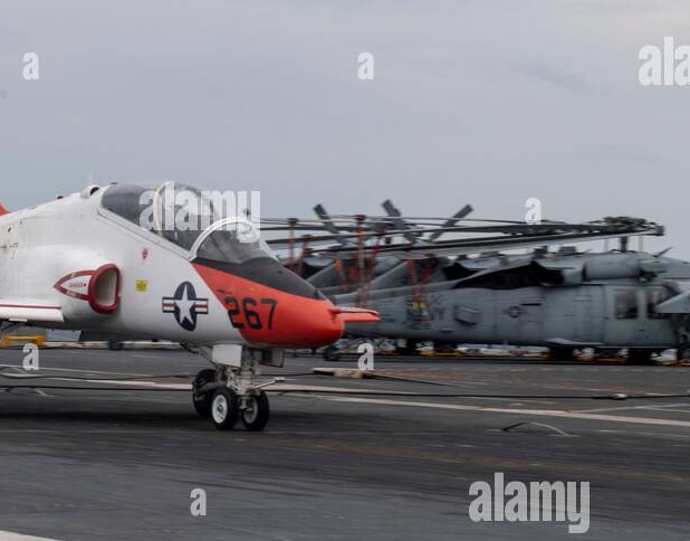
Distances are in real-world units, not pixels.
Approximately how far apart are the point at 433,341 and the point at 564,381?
61.9 feet

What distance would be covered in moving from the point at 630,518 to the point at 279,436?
9.39 metres

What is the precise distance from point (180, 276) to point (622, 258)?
40279mm

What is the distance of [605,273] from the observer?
207 feet

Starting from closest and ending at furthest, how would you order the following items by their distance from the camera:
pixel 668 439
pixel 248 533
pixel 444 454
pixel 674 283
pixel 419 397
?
pixel 248 533 < pixel 444 454 < pixel 668 439 < pixel 419 397 < pixel 674 283

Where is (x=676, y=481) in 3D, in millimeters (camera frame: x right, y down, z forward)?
(4153, 2654, 20048)

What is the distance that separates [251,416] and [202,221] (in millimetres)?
3300

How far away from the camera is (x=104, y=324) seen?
26684 mm

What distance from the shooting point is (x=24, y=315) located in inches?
1030

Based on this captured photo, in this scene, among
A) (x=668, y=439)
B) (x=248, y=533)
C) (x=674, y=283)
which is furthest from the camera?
(x=674, y=283)

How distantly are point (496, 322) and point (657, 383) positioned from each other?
57.5 ft

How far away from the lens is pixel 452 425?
2882 centimetres

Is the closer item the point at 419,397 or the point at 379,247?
the point at 419,397

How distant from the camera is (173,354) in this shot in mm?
64316

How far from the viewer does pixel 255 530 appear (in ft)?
45.7

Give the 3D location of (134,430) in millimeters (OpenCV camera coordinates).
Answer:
(-3430, 2619, 25143)

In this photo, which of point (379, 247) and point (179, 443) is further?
point (379, 247)

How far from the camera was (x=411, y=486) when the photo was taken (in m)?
18.4

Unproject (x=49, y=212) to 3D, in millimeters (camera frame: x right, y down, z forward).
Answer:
(-5296, -1033, 27528)

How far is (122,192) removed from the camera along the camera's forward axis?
2636 cm

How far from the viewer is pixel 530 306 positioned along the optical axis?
2517 inches

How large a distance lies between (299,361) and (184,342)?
117ft

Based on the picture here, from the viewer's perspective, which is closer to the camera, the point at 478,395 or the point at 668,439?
the point at 668,439
